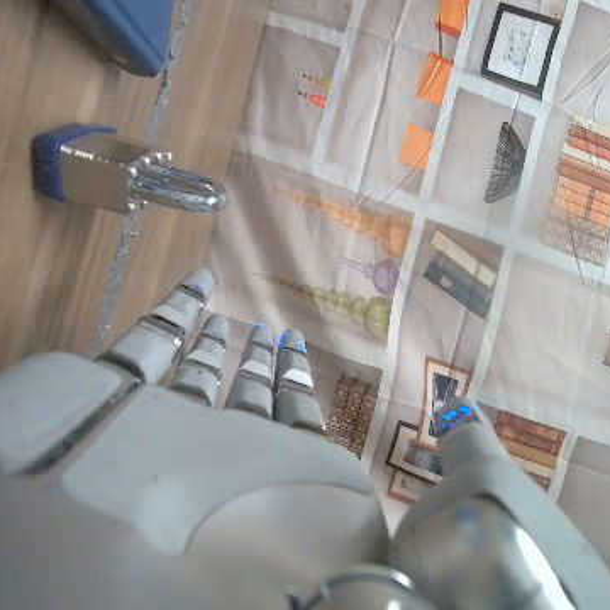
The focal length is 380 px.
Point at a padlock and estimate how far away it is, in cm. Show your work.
Location: (119, 175)
Edge pixels: (119, 213), (133, 143)
Apparent span = sqrt((133 - 119)**2 + (213 - 143)**2) = 71 px
True span ~ 3.1 cm
Depth = focal length * true span / apparent span = 380 * 3.1 / 71 = 16.6 cm
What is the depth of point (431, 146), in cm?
54.2
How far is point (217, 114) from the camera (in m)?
0.42
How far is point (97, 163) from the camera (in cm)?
15.8
